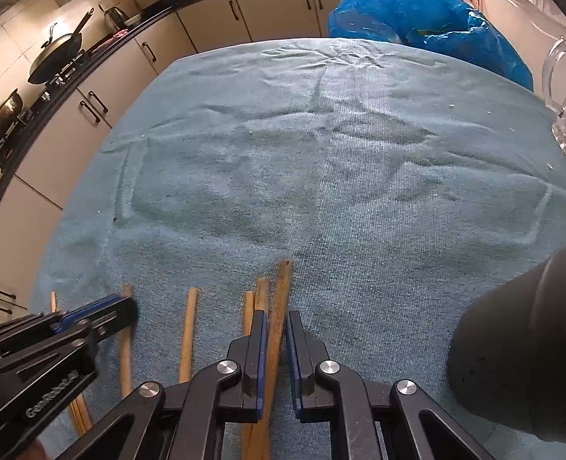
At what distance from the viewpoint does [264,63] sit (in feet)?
0.867

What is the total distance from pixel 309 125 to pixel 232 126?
70 mm

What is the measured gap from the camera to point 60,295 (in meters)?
0.170

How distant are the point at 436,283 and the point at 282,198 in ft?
0.362

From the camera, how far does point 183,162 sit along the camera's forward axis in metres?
0.204

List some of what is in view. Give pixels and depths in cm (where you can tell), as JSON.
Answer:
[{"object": "blue plastic bag", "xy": [420, 15]}, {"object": "dark round holder", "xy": [522, 358]}, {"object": "chopstick", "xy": [283, 285], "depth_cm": 13.7}]

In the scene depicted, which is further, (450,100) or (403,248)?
(450,100)

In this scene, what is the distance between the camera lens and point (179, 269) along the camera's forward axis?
6.16 inches

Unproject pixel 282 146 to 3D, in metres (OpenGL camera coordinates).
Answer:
(0.000, 0.064, -0.187)

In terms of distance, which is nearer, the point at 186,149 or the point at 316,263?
the point at 316,263

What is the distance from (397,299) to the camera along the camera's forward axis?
123 millimetres

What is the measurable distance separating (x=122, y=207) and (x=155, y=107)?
0.161 m

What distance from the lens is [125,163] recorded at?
0.228m

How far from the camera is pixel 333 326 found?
4.87 inches

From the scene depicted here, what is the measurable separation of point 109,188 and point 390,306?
0.890 feet

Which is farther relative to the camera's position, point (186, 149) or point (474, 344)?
point (186, 149)

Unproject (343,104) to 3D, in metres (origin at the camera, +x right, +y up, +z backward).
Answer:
(0.054, 0.113, -0.200)

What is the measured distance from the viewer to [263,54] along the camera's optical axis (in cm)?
27.9
